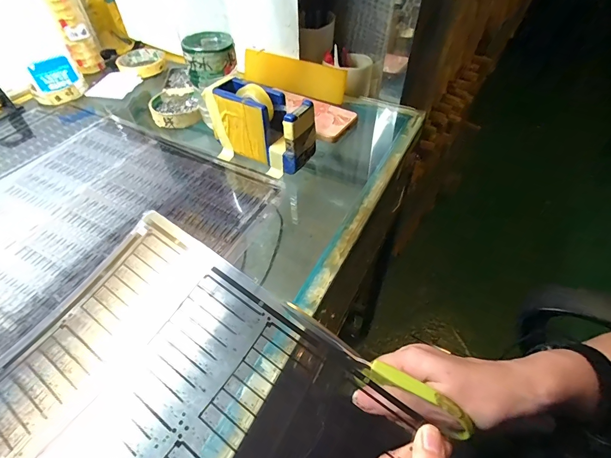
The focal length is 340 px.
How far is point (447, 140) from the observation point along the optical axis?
1.158 metres

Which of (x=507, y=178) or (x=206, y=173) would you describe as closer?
(x=206, y=173)

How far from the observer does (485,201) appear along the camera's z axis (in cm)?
154.6

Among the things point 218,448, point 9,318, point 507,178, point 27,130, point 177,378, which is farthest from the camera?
point 507,178

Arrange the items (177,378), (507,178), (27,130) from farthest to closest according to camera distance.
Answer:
(507,178)
(27,130)
(177,378)

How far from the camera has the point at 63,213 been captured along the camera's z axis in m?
0.388

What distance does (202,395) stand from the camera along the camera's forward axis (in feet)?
0.833

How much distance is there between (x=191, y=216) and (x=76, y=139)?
0.258m

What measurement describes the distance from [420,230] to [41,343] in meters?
1.303

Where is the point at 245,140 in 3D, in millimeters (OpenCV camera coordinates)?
(-75, -112, 427)

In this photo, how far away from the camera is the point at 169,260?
1.003 feet

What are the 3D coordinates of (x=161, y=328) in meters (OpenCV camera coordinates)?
(-0.120, 0.083, 0.282)

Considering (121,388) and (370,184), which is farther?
(370,184)

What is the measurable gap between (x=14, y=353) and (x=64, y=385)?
0.191 feet

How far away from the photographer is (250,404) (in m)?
0.250

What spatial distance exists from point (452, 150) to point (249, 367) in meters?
1.167

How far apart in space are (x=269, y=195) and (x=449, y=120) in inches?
38.02

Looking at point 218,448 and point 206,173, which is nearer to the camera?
point 218,448

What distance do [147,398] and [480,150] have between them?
55.11 inches

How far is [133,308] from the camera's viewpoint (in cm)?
29.1

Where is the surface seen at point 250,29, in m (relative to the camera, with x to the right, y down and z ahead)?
(-0.090, -0.327, 0.556)

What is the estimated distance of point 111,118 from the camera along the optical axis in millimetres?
526

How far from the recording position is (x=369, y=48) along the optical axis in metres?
0.594
